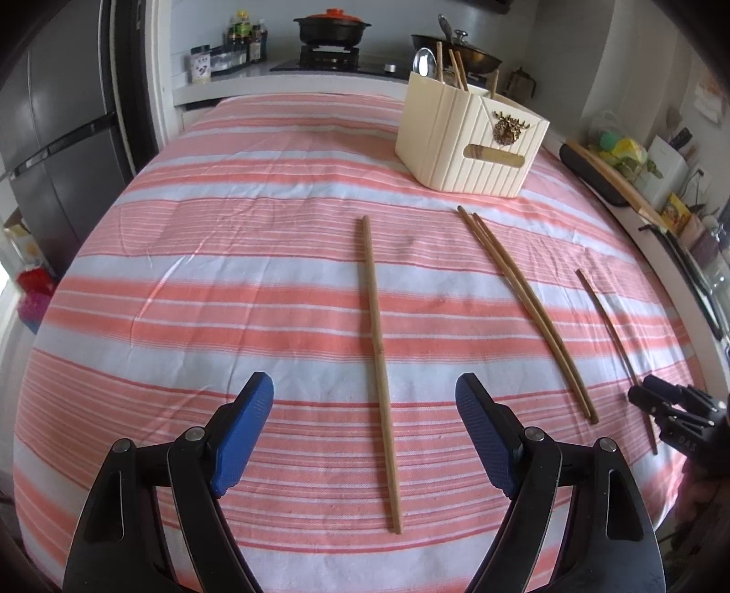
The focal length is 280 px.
(1) Can you tell how far the spot at pixel 336,104 is from the camera?
Solution: 0.487 meters
(2) Is distance camera to the spot at pixel 387,496 smaller than 0.08 meters? (Y/N)
Solution: N
(3) From this vantage point, how far off is the spot at pixel 143,436?
Solution: 0.111 meters
(4) How far is the spot at pixel 435,536 from me, looking through this camera?
Solution: 0.104 meters
